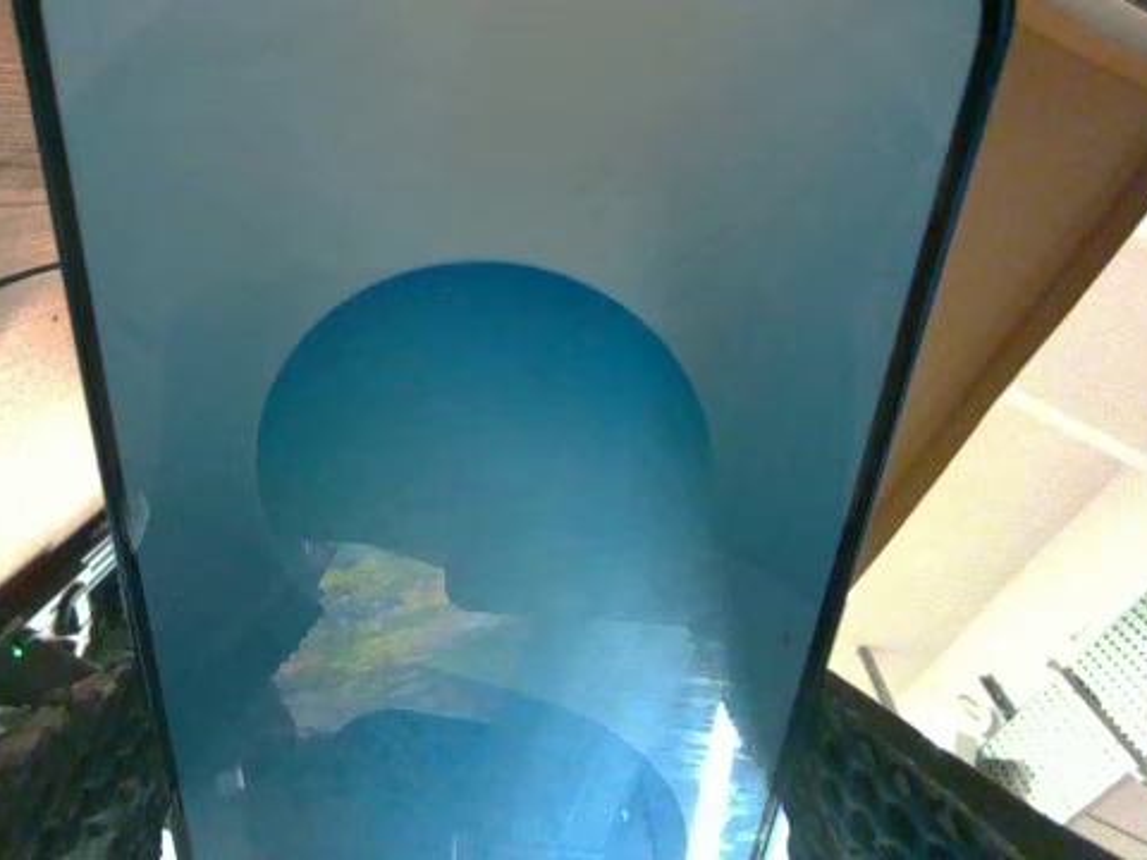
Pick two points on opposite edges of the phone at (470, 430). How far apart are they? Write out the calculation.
Physical span ≈ 7.9 cm
Endpoints: (94, 430), (892, 430)
Span in the image = 892 - 94 = 798 px
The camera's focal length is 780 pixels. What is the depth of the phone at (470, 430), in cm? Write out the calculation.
Distance = focal length · physical span / span in the image = 780 · 7.9 / 798 = 7.7 cm
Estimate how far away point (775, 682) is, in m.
0.09
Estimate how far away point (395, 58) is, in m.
0.07
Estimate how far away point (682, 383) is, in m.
0.08
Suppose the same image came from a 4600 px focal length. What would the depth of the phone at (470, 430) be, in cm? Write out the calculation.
Distance = focal length · physical span / span in the image = 4600 · 7.9 / 798 = 45.5 cm
